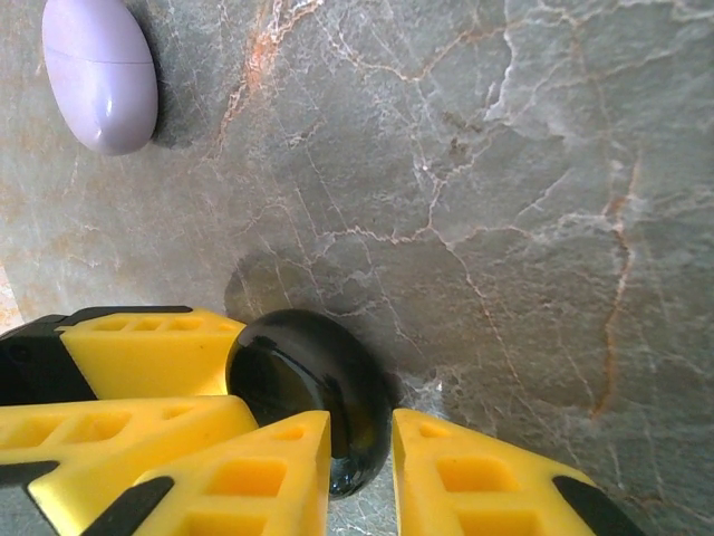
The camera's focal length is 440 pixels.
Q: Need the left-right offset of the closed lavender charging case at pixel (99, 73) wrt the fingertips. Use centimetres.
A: 7.5 centimetres left
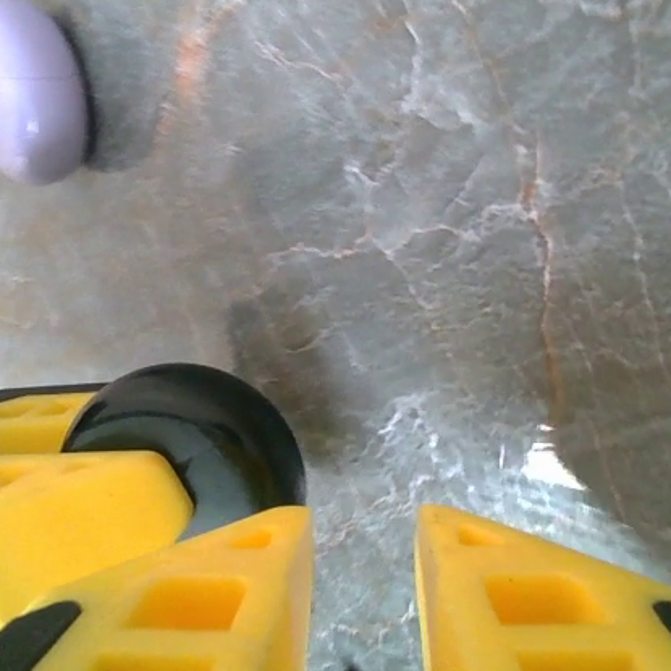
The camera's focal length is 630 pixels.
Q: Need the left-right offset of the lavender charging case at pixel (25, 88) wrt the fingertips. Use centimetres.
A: 8.4 centimetres left
